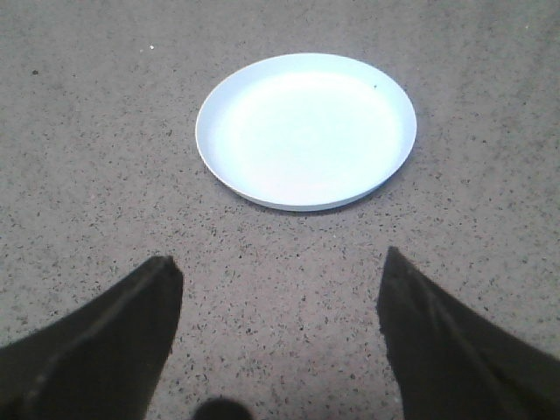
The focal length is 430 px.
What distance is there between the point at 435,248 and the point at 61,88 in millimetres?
394

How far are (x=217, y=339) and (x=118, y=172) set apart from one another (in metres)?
0.175

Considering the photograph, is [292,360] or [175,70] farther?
[175,70]

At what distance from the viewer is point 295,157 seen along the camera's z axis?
0.363m

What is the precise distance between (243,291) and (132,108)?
23.0cm

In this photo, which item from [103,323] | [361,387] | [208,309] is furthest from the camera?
[208,309]

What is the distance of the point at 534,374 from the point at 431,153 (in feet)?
1.008

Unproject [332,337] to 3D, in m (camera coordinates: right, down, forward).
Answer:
(0.032, 0.090, 0.265)

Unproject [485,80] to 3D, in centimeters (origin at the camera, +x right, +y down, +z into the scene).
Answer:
(19.3, -10.4, 40.8)

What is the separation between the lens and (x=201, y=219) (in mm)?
329

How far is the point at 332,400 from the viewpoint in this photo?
0.797 ft

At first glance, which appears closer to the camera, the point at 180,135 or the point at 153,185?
the point at 153,185

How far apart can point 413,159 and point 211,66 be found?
23.4 cm

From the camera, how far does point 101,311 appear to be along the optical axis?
8.4cm

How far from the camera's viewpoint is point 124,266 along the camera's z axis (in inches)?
12.06

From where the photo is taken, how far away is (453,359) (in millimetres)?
78

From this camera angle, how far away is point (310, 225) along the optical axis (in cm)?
31.9

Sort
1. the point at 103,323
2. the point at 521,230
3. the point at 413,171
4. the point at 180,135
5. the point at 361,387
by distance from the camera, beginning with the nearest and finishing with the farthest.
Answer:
the point at 103,323
the point at 361,387
the point at 521,230
the point at 413,171
the point at 180,135

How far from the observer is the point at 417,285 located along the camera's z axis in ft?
0.319

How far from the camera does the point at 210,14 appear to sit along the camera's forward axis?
0.524m

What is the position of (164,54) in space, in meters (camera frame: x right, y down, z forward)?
(-0.129, -0.150, 0.476)

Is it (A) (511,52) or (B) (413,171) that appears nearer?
(B) (413,171)

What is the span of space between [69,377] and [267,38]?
1.505ft
